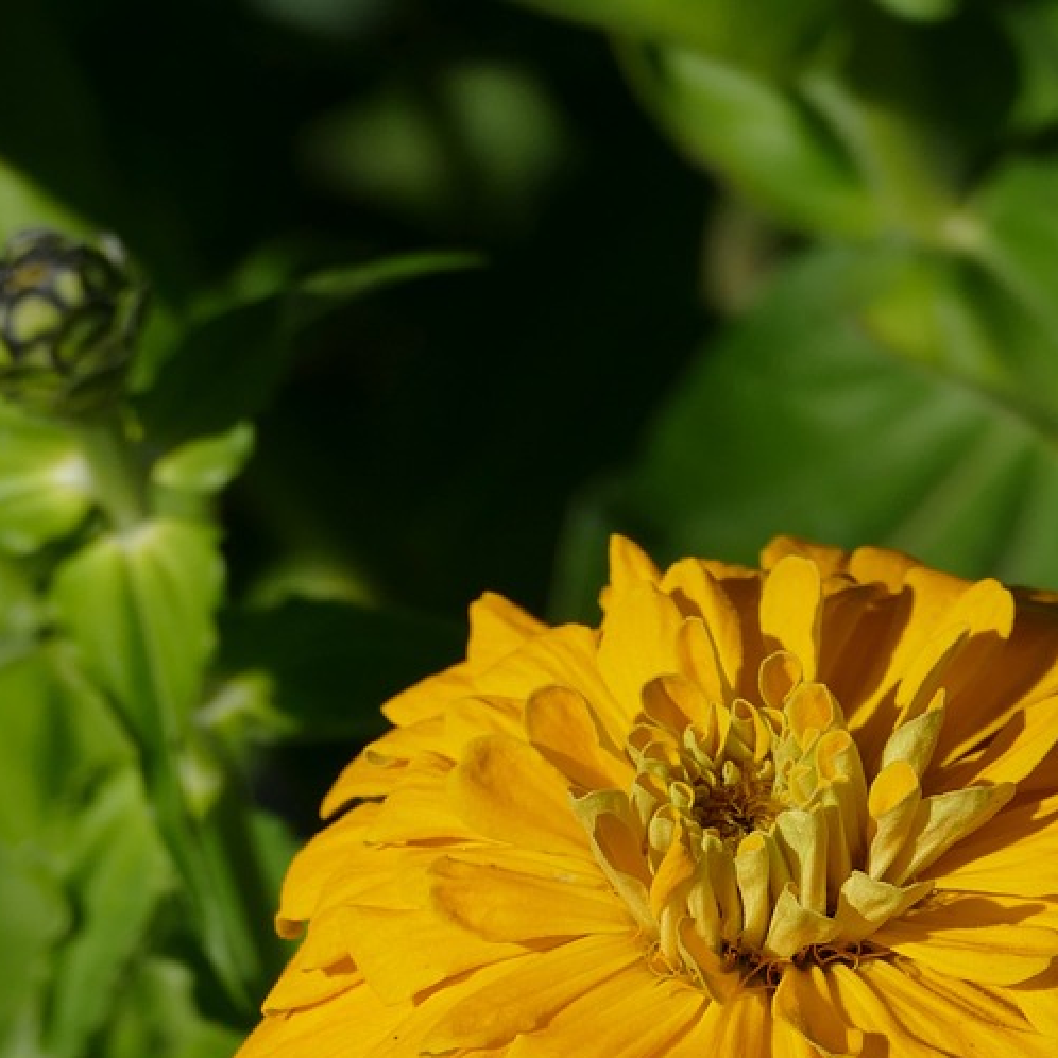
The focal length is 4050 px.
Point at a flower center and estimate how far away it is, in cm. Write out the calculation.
Pixel: (772, 831)
Edge pixels: (604, 863), (1008, 787)
Size in pixels = √((1008 − 604)² + (863 − 787)²) = 411 px
Real size ≈ 3.1 cm
Distance from the camera = focal length × real size ÷ size in pixels = 4050 × 3.1 ÷ 411 = 30.5 cm
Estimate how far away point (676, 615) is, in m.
0.312
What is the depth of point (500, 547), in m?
0.531
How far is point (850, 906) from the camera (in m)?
0.300
